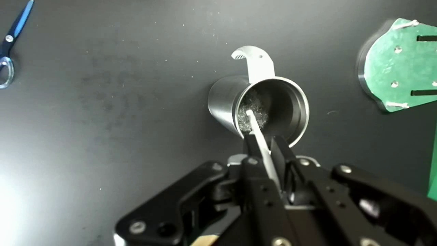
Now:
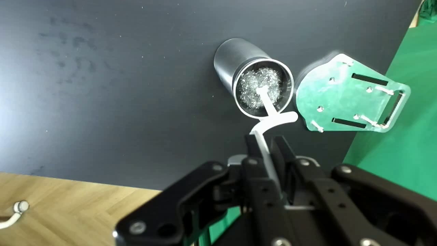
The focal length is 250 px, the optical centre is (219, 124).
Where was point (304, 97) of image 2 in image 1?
[374, 76]
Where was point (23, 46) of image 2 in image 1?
[66, 96]
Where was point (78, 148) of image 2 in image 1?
[137, 201]
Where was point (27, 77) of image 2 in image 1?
[73, 130]
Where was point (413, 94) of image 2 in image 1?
out of view
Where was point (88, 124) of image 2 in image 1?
[145, 169]
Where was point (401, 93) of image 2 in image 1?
out of view
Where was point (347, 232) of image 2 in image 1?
on the gripper
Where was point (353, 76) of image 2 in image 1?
[418, 39]
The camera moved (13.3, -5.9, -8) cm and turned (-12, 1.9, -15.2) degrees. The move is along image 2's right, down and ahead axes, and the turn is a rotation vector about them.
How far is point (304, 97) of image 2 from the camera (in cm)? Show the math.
Same point in image 1: (374, 76)
Lens distortion: small
With the camera's turn undone = (374, 76) rotated by (12, -1.9, 15.2) degrees = (384, 65)
Disparity in x = 384 - 304 = 80 px
Pixels from centre = 384 - 219 = 165 px
Depth = (focal length * move right - pixels from centre * move ahead) / disparity = (250 * 13.3 - 165 * (-8)) / 80 = (3325 - (-1320)) / 80 = 4645 / 80 = 58.1 cm
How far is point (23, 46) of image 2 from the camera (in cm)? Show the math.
Same point in image 1: (66, 96)
Lens distortion: small
With the camera's turn undone = (66, 96) rotated by (12, -1.9, 15.2) degrees = (65, -5)
Disparity in y = -5 - 46 = -51 px
Pixels from centre = -5 - 124 = -129 px
Depth = (focal length * move down - pixels from centre * move ahead) / disparity = (250 * (-5.9) - (-129) * (-8)) / (-51) = (-1475 - 1032) / (-51) = -2507 / (-51) = 49.2 cm
